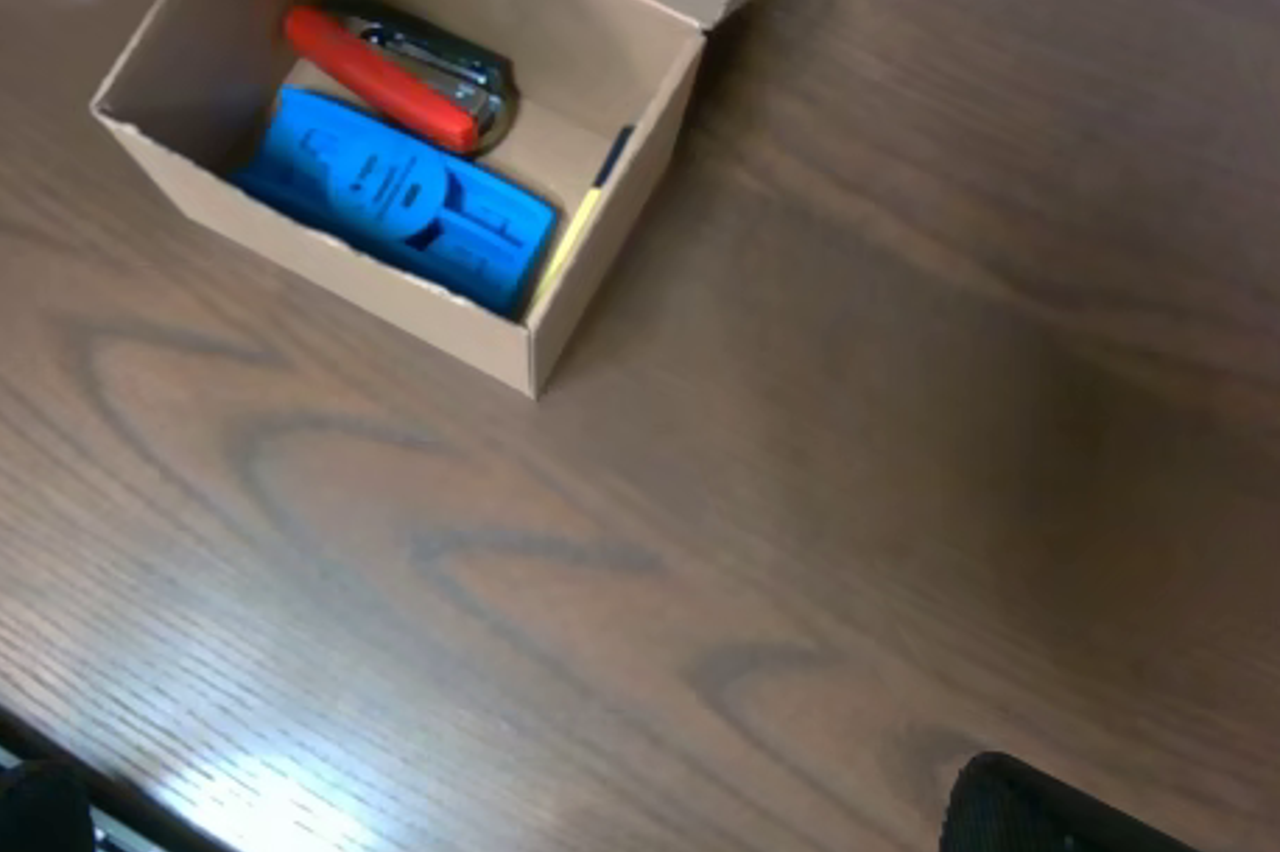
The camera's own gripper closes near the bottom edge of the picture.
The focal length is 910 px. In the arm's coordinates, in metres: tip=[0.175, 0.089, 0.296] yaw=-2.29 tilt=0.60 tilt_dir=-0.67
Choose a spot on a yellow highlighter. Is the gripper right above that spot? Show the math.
Yellow highlighter: pixel (582, 216)
Spot straight below the gripper: (535, 690)
Offset right in the picture ~ 0.018 m
Offset up in the picture ~ 0.169 m
Picture right, in the arm's axes = (cos(yaw), sin(yaw)) = (cos(-2.29), sin(-2.29)) = (-0.659, -0.752)
Picture up, in the arm's axes = (-sin(yaw), cos(yaw)) = (0.752, -0.659)
Move = offset right * picture right + offset up * picture up = 0.018 * (-0.659, -0.752) + 0.169 * (0.752, -0.659) = (0.115, -0.125) m
Target = tip + move = (0.175, 0.089) + (0.115, -0.125) = (0.290, -0.036) m
Distance to move = sqrt(0.115**2 + (-0.125)**2) = 0.170 m
Lined up (within 0.02 m)? 0.170 >= 0.02, so no
